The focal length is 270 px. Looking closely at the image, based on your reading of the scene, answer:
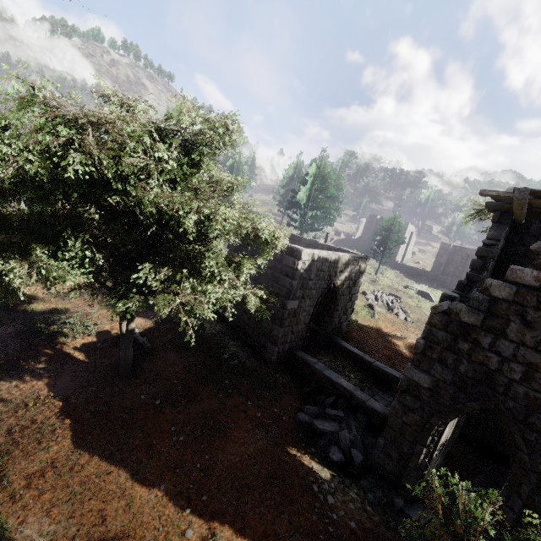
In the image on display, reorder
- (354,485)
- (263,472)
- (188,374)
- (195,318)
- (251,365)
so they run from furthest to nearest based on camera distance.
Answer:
(195,318) → (251,365) → (188,374) → (354,485) → (263,472)

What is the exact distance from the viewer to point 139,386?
8.54m

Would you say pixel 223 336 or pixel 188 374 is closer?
pixel 188 374

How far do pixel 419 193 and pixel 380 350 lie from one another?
72553 millimetres

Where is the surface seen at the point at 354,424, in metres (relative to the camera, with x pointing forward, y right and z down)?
(9.37, 2.91, 5.34)

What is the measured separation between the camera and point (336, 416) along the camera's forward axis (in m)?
9.41

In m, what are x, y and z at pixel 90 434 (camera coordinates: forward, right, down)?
(6.77, -4.52, 4.12)

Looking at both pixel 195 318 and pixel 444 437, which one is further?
pixel 195 318

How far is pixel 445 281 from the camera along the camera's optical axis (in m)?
37.0

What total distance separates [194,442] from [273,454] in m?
2.24

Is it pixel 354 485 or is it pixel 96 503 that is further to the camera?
pixel 354 485

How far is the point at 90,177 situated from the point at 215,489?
735 cm

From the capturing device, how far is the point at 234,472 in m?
6.93

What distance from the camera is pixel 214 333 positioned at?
12406 millimetres

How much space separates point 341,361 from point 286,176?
36.1 metres

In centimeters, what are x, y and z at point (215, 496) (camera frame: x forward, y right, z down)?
(635, -128, 531)

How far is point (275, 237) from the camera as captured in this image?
638 centimetres

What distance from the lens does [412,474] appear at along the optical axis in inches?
297

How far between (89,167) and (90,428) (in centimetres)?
635

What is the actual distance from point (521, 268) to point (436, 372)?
3.22 meters

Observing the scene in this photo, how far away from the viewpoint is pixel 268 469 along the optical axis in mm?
7203

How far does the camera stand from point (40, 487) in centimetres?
563

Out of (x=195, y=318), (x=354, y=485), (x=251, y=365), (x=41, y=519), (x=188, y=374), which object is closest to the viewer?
(x=41, y=519)
